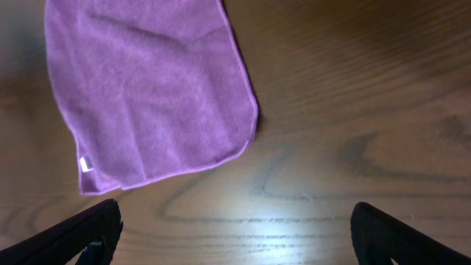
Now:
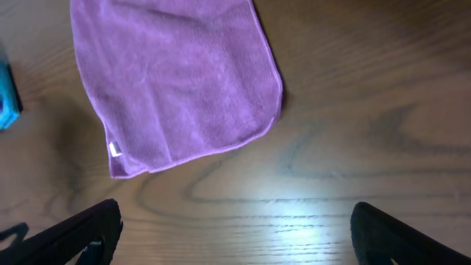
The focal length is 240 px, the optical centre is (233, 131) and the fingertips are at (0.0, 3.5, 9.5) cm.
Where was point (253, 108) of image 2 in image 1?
[229, 129]
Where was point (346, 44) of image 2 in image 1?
[318, 73]
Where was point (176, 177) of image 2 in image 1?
[150, 194]
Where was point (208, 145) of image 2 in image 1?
[184, 163]
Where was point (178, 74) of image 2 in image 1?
[156, 92]
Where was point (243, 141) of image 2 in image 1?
[218, 161]
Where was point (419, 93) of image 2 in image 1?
[382, 123]
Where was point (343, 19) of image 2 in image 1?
[316, 50]
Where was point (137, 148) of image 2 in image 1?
[110, 164]
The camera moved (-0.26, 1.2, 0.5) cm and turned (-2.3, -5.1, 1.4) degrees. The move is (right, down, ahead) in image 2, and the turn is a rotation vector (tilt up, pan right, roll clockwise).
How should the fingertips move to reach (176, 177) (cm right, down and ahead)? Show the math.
Same point in image 1: (150, 194)
Lens distortion: small
With the camera's turn undone = (150, 194) rotated by (2.3, 5.1, -1.4) degrees = (175, 184)
Shift in y = 184 - 177 = 7 px, too small to triangulate
Estimated depth ≈ 31.5 cm
Right of the camera = (x - centre x) * depth / focal length = (176 - 233) * 31.5 / 240 = -7.5 cm
Down from the camera = (y - centre y) * depth / focal length = (177 - 131) * 31.5 / 240 = 6.0 cm
From the fingertips = (right, down, depth) - fingertips = (-7.5, 6.0, 31.5) - (0.0, 3.5, 9.5) = (-7.5, 2.5, 22.0) cm
Is that point where the fingertips would close? no
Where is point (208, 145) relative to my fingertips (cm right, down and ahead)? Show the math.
Same point in image 1: (184, 163)
Lens distortion: small
With the camera's turn undone = (184, 163) rotated by (2.3, 5.1, -1.4) degrees = (207, 154)
Shift in y = 154 - 145 = 9 px, too small to triangulate
Estimated depth ≈ 27.3 cm
Right of the camera = (x - centre x) * depth / focal length = (208 - 233) * 27.3 / 240 = -2.8 cm
Down from the camera = (y - centre y) * depth / focal length = (145 - 131) * 27.3 / 240 = 1.6 cm
From the fingertips = (right, down, depth) - fingertips = (-2.8, 1.6, 27.3) - (0.0, 3.5, 9.5) = (-2.8, -1.9, 17.8) cm
Is that point where the fingertips would close? no
